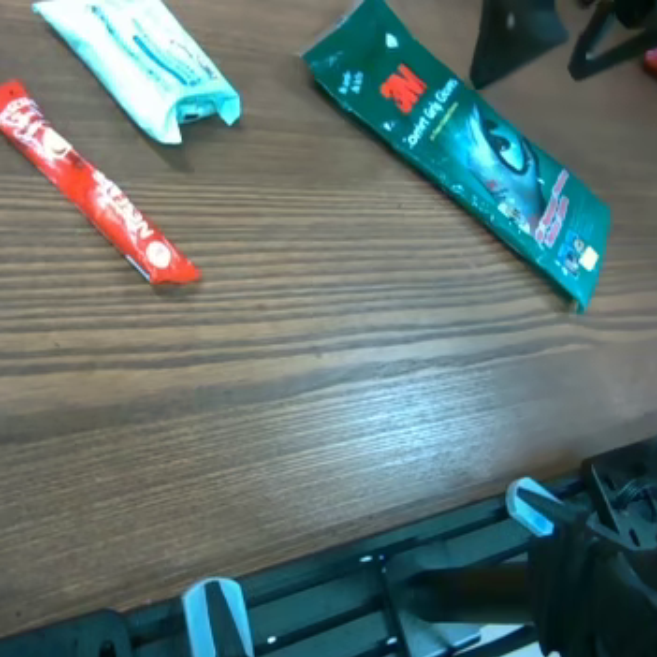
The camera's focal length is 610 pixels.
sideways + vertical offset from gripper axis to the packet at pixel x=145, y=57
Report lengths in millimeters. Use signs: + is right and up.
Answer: -67, 64
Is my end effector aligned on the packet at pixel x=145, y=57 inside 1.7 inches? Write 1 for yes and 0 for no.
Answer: 0
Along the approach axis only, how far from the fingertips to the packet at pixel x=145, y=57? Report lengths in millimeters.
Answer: 333
